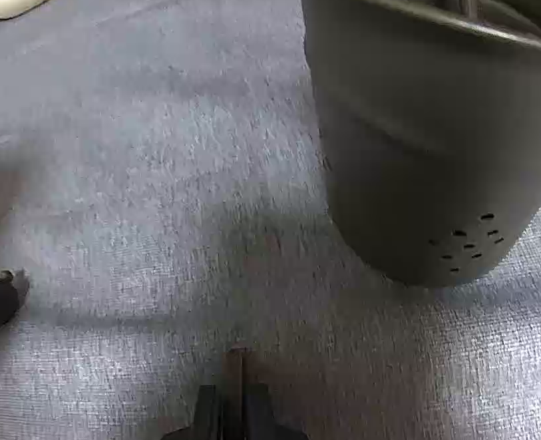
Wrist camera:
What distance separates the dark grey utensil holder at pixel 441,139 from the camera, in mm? I'd estimate 72mm.
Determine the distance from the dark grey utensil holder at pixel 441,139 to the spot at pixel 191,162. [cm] Somewhere around 12cm.
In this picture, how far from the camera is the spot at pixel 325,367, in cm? 12cm or so.
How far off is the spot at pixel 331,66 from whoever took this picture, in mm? It's roughly 80mm from the lens.
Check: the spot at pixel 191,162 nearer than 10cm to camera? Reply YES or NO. NO.
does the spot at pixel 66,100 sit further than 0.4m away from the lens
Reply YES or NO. NO.
